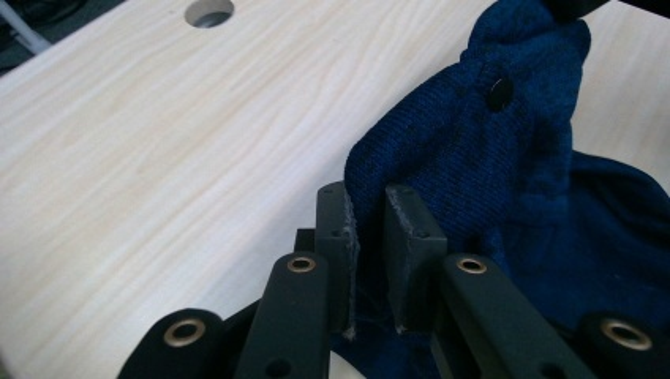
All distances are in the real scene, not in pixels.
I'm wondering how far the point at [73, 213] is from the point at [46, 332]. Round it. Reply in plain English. distance from the point at [46, 332] to the point at [73, 213] is roughly 8cm
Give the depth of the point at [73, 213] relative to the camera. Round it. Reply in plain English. The scene depth at the point at [73, 213] is 24cm.
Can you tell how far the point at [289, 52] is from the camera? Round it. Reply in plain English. The point at [289, 52] lies at roughly 31cm from the camera.
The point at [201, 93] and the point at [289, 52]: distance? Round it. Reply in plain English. Measured point to point, the point at [201, 93] and the point at [289, 52] are 9cm apart.
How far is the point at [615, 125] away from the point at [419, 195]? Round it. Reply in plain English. The direct distance between the point at [615, 125] and the point at [419, 195] works out to 27cm.
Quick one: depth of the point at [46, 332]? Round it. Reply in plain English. The depth of the point at [46, 332] is 21cm.
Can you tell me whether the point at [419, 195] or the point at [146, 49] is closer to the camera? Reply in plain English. Between the point at [419, 195] and the point at [146, 49], the one more in the foreground is the point at [419, 195].
